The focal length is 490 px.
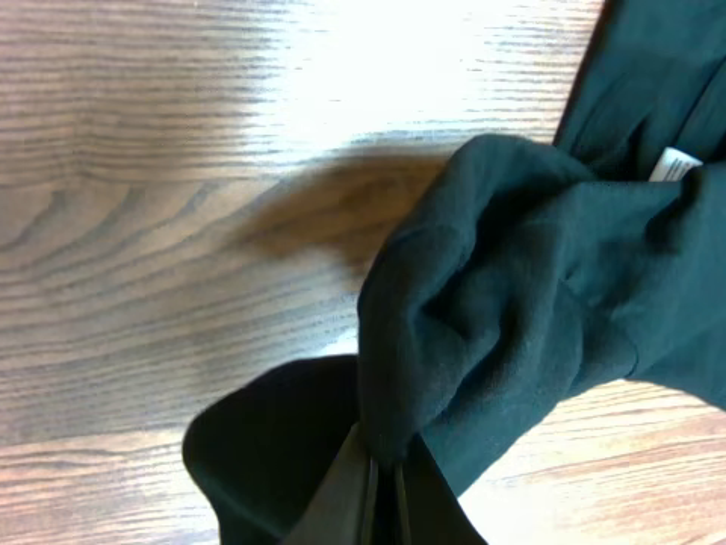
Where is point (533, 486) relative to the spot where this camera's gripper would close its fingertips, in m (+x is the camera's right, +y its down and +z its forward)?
(0.108, 0.107, 0.222)

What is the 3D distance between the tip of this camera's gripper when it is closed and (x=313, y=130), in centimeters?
16.7

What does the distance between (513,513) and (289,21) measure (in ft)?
1.04

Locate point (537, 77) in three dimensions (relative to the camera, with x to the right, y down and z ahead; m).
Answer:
(0.087, -0.096, 0.238)

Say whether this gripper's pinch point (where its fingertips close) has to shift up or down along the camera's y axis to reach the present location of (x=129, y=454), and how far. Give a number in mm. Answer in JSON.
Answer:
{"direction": "down", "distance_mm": 60}

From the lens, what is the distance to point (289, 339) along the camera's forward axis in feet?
0.83

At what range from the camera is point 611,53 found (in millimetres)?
238

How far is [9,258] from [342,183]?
0.15 meters

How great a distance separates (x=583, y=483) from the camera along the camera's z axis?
32.5 centimetres

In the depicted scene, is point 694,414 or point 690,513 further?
point 690,513

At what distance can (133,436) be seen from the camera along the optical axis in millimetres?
255

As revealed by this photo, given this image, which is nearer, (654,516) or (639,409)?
(639,409)

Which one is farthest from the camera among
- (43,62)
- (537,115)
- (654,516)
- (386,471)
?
(654,516)

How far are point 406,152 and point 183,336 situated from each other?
14.1cm

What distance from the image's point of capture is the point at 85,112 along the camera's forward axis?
0.21m

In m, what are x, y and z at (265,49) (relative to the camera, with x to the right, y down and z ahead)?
(-0.042, -0.096, 0.213)

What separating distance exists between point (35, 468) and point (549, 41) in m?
0.33

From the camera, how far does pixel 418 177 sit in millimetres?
242

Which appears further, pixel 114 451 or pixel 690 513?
pixel 690 513

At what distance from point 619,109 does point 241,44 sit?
18.9cm

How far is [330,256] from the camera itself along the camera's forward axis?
0.25 m

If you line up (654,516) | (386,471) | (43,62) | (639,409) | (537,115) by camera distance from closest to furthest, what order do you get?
(386,471)
(43,62)
(537,115)
(639,409)
(654,516)

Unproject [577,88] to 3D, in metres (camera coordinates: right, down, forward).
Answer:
(0.109, -0.093, 0.243)

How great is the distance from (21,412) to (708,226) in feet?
1.20

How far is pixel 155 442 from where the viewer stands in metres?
0.26

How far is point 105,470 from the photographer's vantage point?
0.844ft

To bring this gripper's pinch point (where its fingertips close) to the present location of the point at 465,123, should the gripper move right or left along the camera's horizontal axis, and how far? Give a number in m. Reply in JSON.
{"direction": "right", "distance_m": 0.046}
